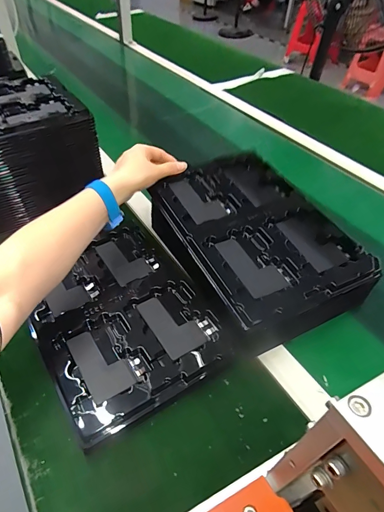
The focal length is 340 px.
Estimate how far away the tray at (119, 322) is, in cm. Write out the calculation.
Opposite edges: (63, 403), (220, 312)
Real size ≈ 25.1 cm
Apparent size = √((220 - 63)² + (403 - 312)²) = 181 px
Depth = focal length × real size / apparent size = 340 × 25.1 / 181 = 47.1 cm
